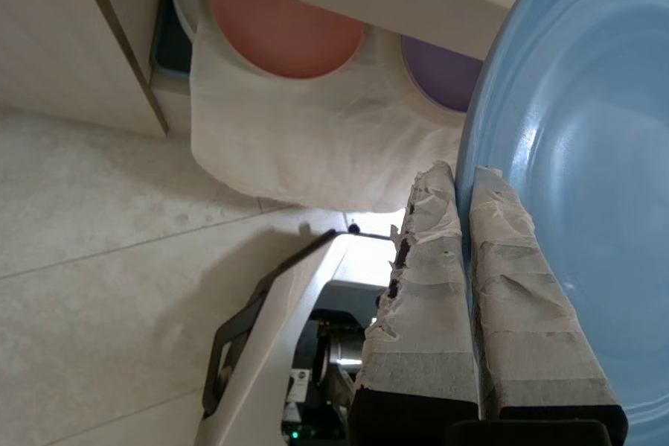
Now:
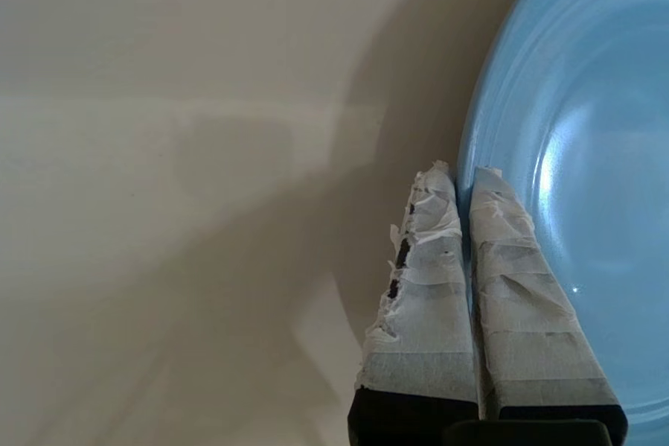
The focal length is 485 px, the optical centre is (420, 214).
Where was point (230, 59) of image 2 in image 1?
out of view
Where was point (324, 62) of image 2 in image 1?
out of view
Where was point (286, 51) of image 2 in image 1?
out of view
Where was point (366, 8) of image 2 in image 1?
out of view
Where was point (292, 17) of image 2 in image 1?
out of view
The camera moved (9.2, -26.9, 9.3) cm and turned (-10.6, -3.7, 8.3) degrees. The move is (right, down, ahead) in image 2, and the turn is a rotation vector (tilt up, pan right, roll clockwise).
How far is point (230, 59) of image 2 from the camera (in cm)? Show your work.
In image 1: out of view, so can't triangulate
Estimated depth ≈ 12.1 cm
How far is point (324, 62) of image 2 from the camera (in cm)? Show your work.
In image 1: out of view, so can't triangulate
Estimated depth ≈ 12.9 cm
